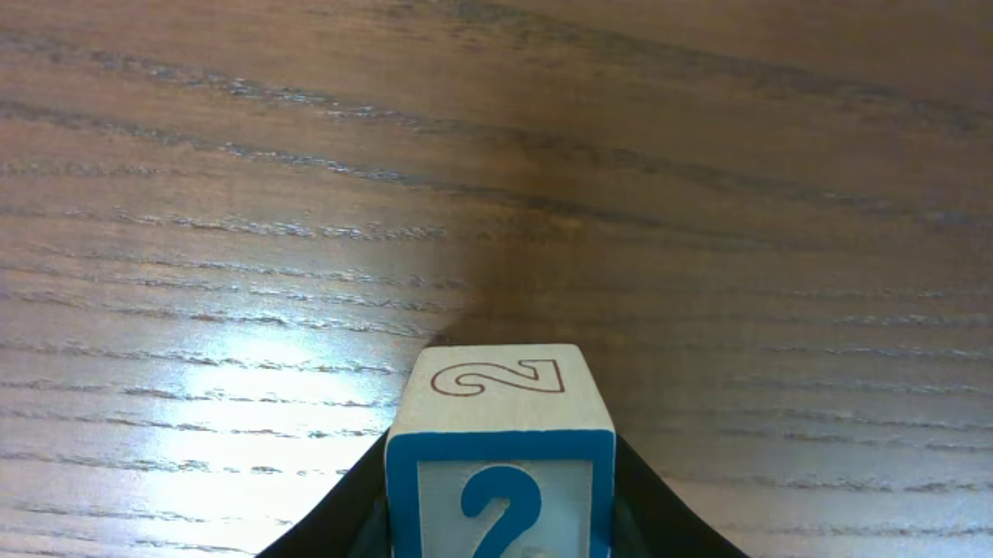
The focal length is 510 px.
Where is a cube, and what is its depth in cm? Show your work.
Location: (501, 442)
Opposite edges: (385, 451), (613, 451)
Span in pixels = 613 − 385 = 228 px
Physical span ≈ 3.1 cm
Depth = focal length × physical span ÷ span in pixels = 510 × 3.1 ÷ 228 = 6.9 cm
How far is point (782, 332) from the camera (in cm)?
9.3
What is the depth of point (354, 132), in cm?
8.5
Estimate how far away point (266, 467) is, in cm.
10.0
